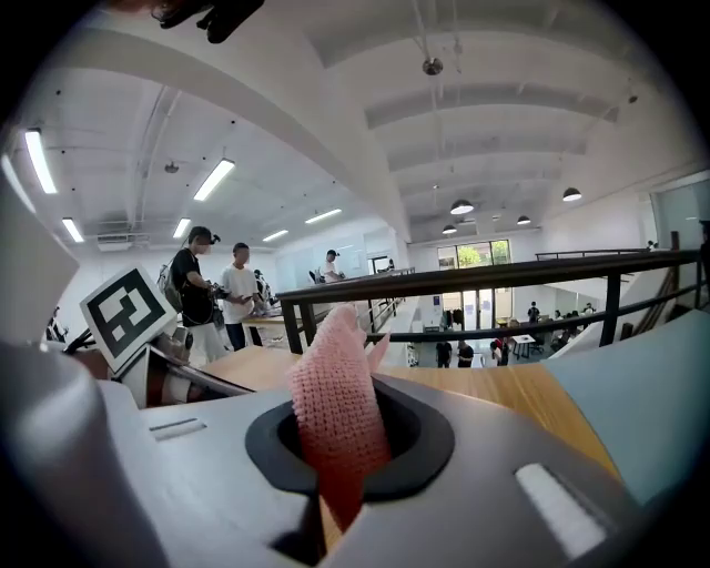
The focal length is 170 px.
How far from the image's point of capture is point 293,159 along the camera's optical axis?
119.21 inches

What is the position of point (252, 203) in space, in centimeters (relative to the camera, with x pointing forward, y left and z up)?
(442.0, 311.6, 266.2)

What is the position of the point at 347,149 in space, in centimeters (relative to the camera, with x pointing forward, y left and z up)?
(165.6, 6.4, 166.6)

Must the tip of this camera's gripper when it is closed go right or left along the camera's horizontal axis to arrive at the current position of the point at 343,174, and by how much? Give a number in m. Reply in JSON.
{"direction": "left", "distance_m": 0.106}

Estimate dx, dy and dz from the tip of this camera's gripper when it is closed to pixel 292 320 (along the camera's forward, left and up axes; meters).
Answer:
(0.804, 0.336, -0.119)

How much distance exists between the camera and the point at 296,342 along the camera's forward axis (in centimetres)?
92.4

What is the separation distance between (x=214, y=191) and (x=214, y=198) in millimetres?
351

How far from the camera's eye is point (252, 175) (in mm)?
3181

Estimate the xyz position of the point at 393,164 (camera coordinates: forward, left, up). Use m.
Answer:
(3.657, -1.020, 3.186)

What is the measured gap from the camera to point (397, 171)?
3706 millimetres

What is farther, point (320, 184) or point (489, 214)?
point (489, 214)

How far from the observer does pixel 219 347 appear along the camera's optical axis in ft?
3.803

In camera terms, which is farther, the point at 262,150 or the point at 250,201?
the point at 250,201

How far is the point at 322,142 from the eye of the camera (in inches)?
45.89

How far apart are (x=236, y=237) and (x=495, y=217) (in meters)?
9.898

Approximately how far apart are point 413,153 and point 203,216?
6.379m

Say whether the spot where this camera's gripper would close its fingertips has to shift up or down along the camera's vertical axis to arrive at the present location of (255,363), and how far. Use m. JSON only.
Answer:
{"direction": "down", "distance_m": 0.256}

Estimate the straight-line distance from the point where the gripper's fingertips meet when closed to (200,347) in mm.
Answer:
1566

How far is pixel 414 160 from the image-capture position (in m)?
3.433

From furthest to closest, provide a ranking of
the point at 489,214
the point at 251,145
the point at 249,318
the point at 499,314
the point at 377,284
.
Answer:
the point at 499,314 > the point at 489,214 > the point at 251,145 > the point at 249,318 > the point at 377,284

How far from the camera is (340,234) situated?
592.1 centimetres

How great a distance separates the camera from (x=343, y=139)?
155.6cm

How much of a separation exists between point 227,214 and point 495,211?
9.442 m

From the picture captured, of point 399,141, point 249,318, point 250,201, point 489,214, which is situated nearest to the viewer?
point 249,318

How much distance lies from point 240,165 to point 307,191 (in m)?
2.108

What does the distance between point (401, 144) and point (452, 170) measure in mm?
1747

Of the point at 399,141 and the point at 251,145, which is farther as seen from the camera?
the point at 399,141
